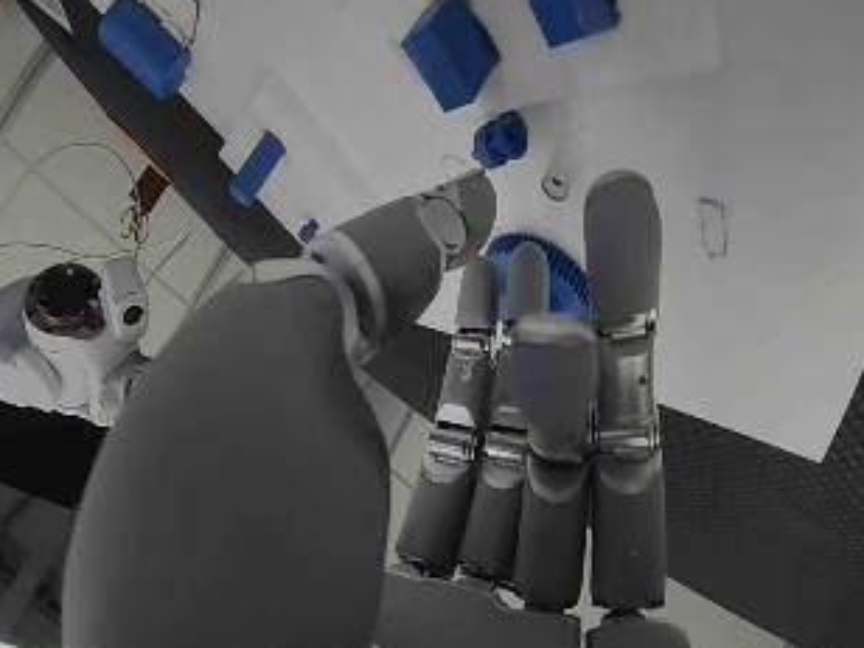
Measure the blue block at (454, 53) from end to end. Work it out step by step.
Physical size ≈ 2.2 cm
Edge pixels: (426, 10), (479, 92)
Size in the image = sqrt((479 - 426)^2 + (92 - 10)^2) = 98 px
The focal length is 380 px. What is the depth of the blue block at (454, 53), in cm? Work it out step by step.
Distance from the camera = focal length * physical size / size in the image = 380 * 2.2 / 98 = 8.5 cm
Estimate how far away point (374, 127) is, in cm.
16.1
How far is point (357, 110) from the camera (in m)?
0.159
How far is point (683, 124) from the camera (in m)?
0.074
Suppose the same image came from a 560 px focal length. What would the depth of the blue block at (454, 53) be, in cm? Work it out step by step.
Distance from the camera = focal length * physical size / size in the image = 560 * 2.2 / 98 = 12.6 cm
